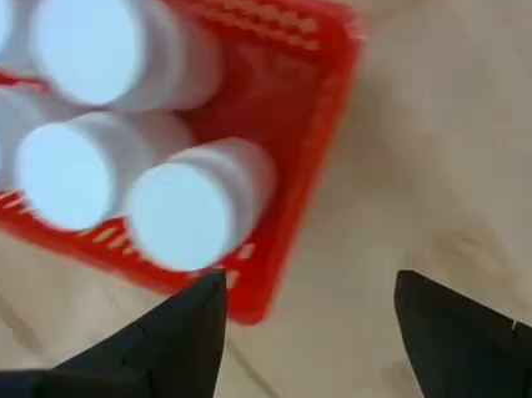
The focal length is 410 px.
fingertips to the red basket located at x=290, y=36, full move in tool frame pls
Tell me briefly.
You'd move 0.4 centimeters left, 6.8 centimeters up and 8.2 centimeters forward.
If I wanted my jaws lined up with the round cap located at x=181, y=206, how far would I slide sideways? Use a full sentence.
The side-to-side move that centers the gripper on the round cap located at x=181, y=206 is 4.0 centimeters left.
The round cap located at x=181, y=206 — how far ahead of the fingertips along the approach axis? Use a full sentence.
Along where the gripper points, the separation between its tips and the round cap located at x=181, y=206 is 2.5 centimeters.
